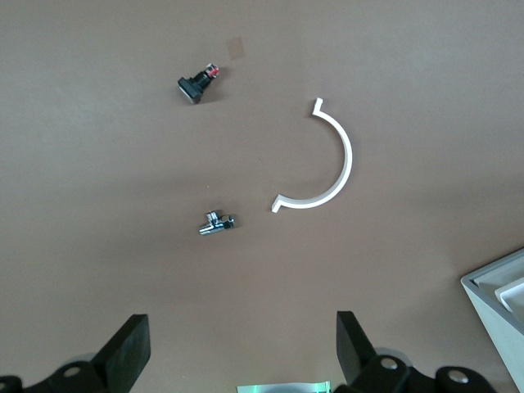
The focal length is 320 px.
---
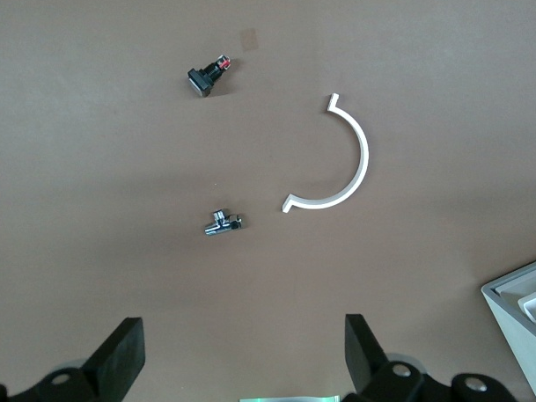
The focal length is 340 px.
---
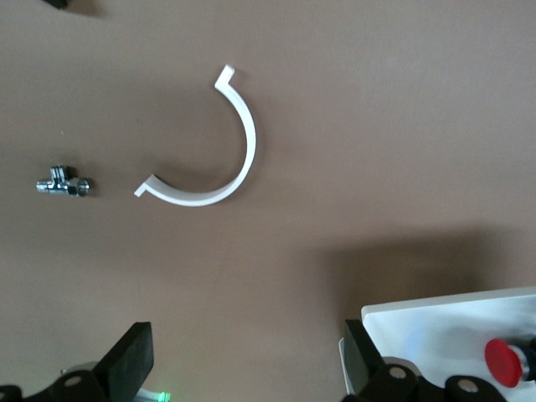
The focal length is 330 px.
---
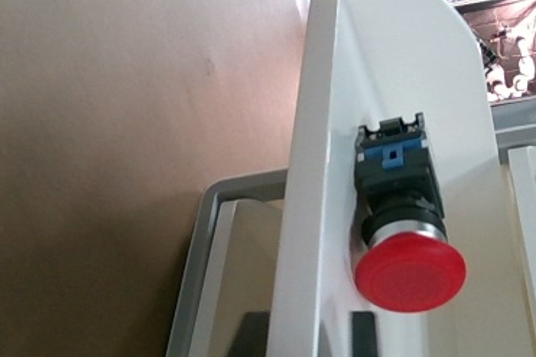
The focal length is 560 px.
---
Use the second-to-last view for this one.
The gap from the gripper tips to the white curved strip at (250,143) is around 0.246m.
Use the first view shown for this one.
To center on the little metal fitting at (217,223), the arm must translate left.
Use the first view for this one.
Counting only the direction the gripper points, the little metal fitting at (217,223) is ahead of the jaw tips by 0.374m.
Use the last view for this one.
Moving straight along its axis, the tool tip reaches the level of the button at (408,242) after 0.033m.
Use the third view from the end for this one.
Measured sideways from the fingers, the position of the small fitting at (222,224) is 0.063m left.
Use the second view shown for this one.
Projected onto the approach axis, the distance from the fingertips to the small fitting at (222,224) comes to 0.382m.
